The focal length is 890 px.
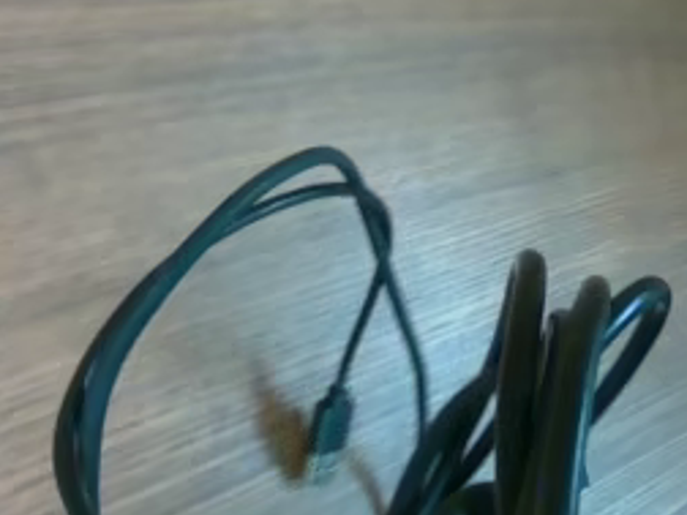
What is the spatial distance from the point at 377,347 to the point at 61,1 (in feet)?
0.49

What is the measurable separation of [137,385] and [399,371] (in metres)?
0.09

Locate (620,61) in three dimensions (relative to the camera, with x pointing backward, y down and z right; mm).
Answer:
(-434, -100, 140)

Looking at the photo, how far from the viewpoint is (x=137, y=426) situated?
0.918ft

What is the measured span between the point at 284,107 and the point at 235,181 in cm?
3.5

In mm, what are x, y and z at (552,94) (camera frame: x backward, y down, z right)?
(-402, -76, 97)

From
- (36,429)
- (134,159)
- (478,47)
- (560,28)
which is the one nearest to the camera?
(36,429)

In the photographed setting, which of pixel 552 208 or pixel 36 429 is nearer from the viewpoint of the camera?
pixel 36 429

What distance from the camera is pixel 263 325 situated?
30.6cm

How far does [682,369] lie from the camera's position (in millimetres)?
420

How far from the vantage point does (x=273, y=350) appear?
1.007 ft

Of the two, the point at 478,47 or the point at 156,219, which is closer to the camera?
the point at 156,219

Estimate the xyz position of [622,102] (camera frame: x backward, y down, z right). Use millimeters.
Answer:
(-429, -79, 140)

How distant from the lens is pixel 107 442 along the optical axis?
0.28 m

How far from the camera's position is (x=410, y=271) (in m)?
0.34

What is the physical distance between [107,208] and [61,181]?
0.01 m

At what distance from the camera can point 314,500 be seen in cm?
30.4

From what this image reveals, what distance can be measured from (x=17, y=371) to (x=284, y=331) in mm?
82

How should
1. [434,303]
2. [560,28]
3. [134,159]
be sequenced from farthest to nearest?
[560,28]
[434,303]
[134,159]

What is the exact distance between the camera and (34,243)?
10.82 inches

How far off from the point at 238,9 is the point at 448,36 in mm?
94

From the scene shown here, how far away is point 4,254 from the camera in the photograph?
0.886 ft
